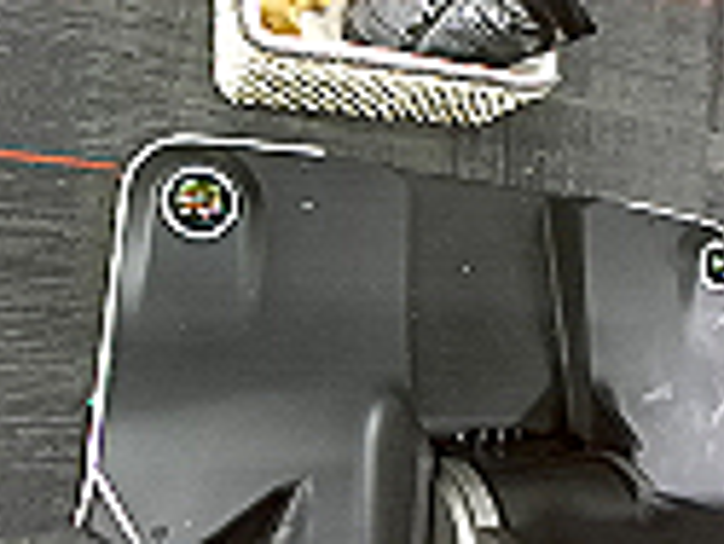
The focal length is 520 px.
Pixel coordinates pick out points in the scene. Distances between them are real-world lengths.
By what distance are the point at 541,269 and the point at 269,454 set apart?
0.33 m

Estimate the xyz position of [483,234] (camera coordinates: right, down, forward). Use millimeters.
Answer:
(125, -38, 531)

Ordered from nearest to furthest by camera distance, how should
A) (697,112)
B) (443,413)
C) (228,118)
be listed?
(443,413) < (228,118) < (697,112)

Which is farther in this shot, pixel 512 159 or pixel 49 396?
pixel 512 159

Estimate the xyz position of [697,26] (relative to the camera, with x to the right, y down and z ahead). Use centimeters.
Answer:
(63.0, -46.2, 96.4)

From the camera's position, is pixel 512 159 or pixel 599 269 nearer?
pixel 599 269

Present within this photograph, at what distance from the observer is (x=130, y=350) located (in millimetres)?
370

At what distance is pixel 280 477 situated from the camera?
0.39 m

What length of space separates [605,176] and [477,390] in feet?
1.88

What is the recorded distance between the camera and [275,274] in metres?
0.41

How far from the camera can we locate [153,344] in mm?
375

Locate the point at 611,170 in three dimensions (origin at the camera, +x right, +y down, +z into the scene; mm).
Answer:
(429, -174, 884)

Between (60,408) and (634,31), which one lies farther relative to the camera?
(634,31)

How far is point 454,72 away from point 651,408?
41.7 cm

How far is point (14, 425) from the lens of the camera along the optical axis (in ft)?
1.92

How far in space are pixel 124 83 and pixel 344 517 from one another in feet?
1.81

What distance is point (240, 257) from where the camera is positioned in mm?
402

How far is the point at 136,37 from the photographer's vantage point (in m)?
0.64

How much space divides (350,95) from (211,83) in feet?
0.58

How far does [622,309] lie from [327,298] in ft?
1.01

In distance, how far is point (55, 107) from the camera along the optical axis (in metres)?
0.61

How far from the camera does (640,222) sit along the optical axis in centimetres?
54.6

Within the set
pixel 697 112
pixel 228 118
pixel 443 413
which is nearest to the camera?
pixel 443 413
